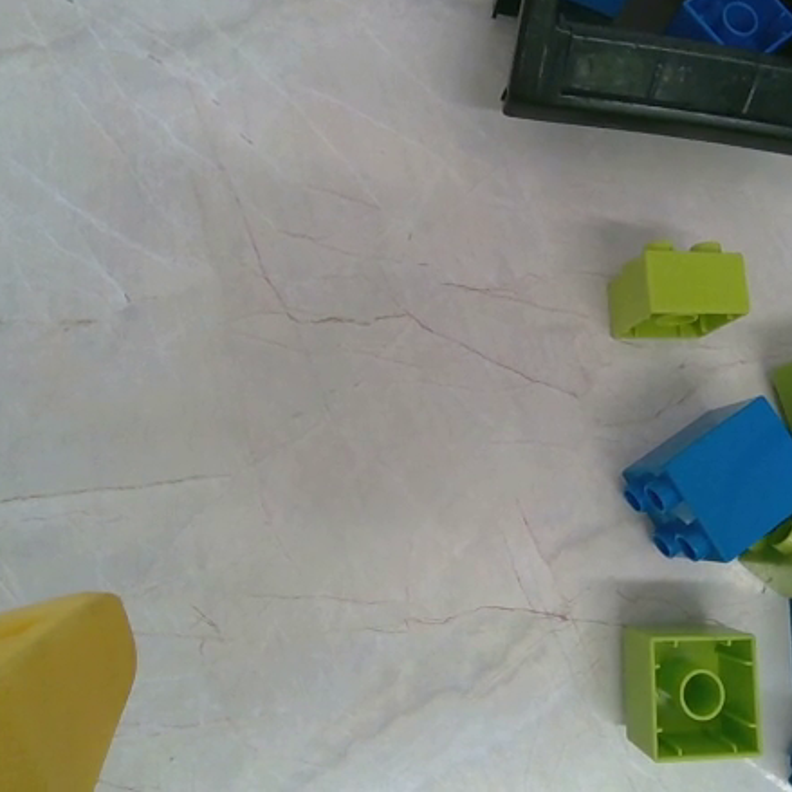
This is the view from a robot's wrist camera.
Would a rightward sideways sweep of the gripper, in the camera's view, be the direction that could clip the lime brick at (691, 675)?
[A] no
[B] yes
B
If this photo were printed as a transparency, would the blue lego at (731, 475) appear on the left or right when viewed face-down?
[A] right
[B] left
B
